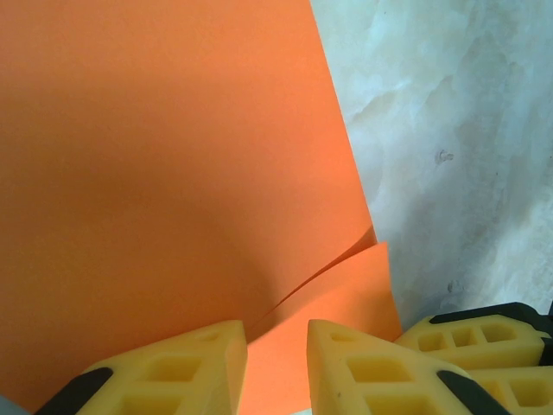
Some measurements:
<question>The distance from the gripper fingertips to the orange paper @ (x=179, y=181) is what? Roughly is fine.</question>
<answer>2 inches from the fingertips.</answer>
